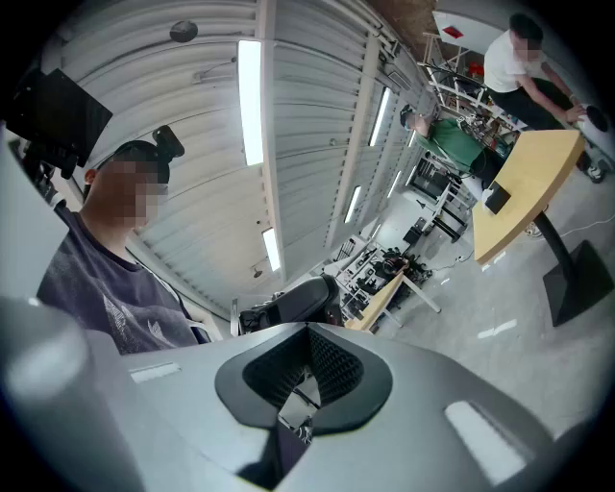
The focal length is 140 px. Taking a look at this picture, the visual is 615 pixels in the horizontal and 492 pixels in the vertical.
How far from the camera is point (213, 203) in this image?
5.319 feet

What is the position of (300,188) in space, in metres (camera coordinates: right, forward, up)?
(-0.137, 2.525, 1.117)

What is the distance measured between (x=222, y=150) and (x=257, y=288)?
318.0 cm

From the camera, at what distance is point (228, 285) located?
9.194 feet

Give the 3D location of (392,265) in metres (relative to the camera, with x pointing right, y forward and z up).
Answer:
(1.947, 3.057, -0.360)

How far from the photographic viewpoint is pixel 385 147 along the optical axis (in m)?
3.42

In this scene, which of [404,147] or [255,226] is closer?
[255,226]

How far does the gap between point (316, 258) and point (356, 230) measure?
1.73m

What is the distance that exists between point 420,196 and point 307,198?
185.53 inches

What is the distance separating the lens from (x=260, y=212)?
2.26 metres

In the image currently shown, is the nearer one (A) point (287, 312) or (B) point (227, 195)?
(A) point (287, 312)

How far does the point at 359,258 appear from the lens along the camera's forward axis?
4.29 meters

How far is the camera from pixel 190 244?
1.71 meters

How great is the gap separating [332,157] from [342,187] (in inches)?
35.80

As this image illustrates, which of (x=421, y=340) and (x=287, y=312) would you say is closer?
(x=287, y=312)

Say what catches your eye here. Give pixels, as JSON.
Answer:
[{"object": "table", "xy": [524, 188]}]

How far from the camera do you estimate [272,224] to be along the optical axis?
2.44m

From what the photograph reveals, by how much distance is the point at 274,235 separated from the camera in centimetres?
227.1
